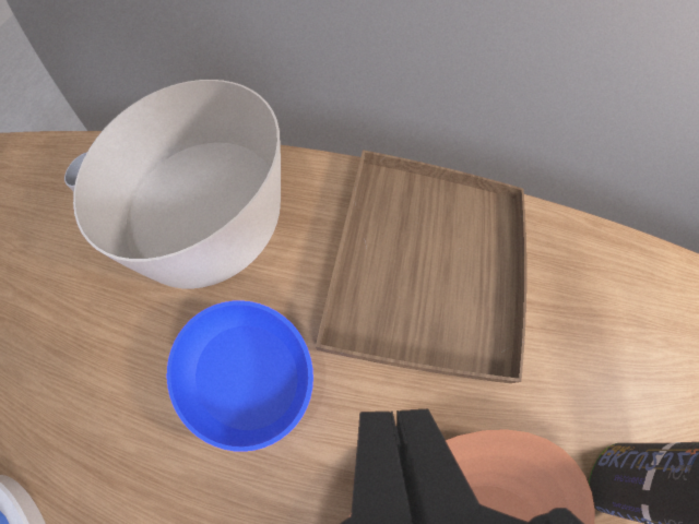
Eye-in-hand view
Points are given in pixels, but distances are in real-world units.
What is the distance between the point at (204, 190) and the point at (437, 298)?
176 mm
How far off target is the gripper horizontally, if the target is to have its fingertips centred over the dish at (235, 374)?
72 mm
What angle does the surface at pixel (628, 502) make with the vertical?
0 deg
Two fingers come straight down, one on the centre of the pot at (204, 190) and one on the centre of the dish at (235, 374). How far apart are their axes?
122 mm
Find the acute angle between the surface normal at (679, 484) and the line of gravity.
90 deg
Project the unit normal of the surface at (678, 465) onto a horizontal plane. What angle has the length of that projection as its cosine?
0 deg
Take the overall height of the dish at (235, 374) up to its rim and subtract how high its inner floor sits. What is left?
19 mm
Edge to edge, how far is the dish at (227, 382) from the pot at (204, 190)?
19 mm
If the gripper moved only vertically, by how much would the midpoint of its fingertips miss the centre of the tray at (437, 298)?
108 mm
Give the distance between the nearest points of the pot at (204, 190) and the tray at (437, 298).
43 mm
